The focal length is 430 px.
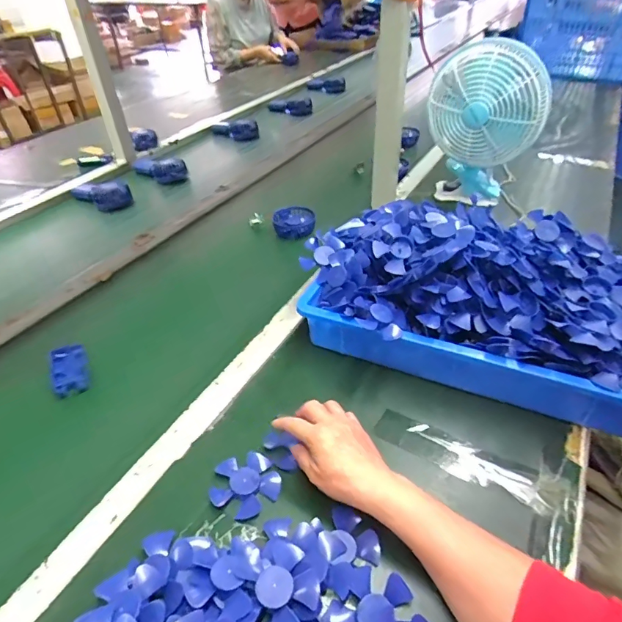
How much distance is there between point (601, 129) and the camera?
113.7 cm

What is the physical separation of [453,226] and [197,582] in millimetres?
479

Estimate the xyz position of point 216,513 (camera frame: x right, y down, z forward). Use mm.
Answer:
(-96, 205, 439)

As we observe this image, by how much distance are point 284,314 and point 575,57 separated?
60.81 inches

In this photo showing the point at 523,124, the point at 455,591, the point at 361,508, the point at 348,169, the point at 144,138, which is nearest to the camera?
the point at 455,591

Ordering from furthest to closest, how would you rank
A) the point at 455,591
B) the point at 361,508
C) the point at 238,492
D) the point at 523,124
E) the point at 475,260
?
1. the point at 523,124
2. the point at 475,260
3. the point at 238,492
4. the point at 361,508
5. the point at 455,591

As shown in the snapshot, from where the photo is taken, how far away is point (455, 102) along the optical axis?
762 millimetres

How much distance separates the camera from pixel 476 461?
477mm

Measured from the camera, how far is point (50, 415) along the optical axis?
1.851ft

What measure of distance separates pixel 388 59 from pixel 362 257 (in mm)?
357

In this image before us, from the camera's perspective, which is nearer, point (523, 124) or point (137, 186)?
point (523, 124)

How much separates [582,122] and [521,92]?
569mm

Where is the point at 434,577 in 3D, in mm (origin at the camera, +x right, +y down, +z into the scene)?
(106, 230, 373)

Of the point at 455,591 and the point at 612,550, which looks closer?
the point at 455,591

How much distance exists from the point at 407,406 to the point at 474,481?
113 mm

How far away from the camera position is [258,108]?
4.928ft

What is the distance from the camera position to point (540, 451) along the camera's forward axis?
0.484 m

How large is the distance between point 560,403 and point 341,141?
2.817 feet

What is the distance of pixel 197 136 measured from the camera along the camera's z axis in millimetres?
1358

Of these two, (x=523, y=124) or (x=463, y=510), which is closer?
(x=463, y=510)

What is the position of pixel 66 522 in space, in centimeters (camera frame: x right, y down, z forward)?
(-28.6, 24.7, 50.6)

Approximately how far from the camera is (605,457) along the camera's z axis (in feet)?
2.131

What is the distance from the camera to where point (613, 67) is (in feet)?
4.490
